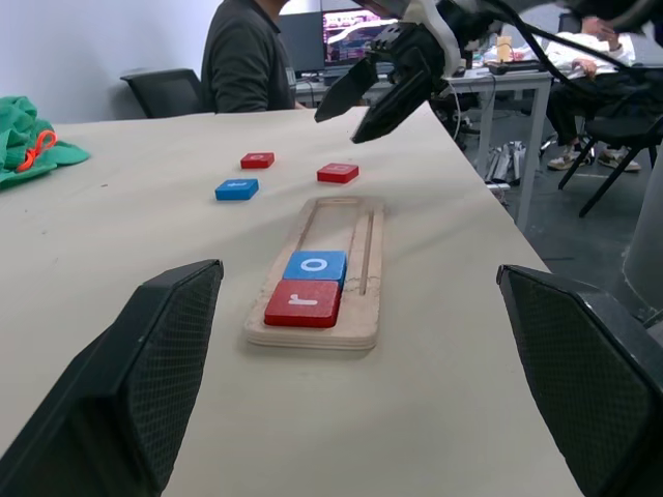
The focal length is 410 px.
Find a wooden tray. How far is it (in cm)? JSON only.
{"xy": [335, 223], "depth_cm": 27.7}
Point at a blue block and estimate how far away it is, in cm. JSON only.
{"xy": [233, 188], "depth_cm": 34.2}
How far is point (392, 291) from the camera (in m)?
0.206
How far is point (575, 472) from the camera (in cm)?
7.0
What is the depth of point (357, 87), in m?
0.351
